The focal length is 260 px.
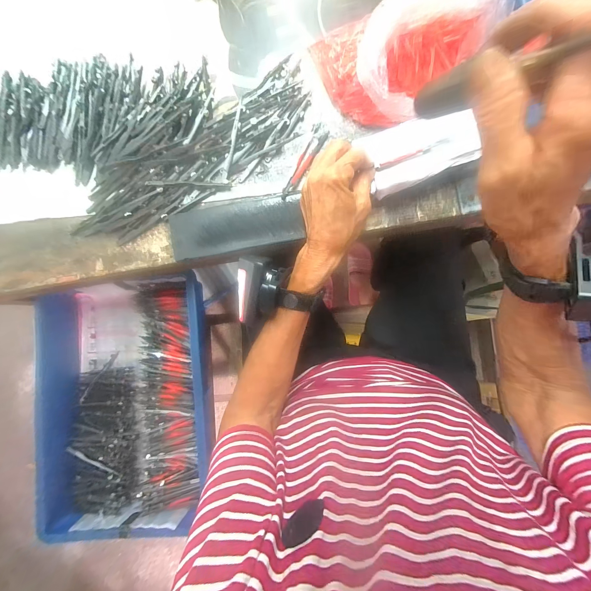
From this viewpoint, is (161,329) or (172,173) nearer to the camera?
(172,173)

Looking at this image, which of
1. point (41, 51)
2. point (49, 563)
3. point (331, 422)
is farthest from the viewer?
point (49, 563)

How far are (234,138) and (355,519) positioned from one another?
0.404 m

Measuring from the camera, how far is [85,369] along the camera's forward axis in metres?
0.505

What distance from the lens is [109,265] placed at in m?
0.342

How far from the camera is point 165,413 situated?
44.5cm

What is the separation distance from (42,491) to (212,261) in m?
0.494

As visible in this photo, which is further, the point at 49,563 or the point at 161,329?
the point at 49,563

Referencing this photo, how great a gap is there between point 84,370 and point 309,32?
26.56 inches

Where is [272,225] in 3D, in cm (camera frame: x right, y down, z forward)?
(-2.8, -8.5, 31.8)

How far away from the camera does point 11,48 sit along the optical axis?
0.365 meters

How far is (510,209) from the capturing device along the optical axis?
5.84 inches

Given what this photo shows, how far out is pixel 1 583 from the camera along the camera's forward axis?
87.8 centimetres

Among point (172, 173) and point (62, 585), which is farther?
point (62, 585)

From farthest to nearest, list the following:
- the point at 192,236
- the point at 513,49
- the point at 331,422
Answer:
the point at 192,236, the point at 331,422, the point at 513,49

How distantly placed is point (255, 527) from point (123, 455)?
407mm

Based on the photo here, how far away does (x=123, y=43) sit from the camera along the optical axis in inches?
14.07

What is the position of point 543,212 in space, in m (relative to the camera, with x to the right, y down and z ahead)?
(0.139, -0.047, 0.145)

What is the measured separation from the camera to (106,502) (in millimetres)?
445

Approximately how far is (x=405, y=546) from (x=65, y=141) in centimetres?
54.3

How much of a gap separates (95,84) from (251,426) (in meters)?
0.463

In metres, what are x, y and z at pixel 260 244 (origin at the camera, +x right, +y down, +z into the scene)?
(-0.044, -0.064, 0.322)

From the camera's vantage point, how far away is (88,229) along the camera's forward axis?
339 mm
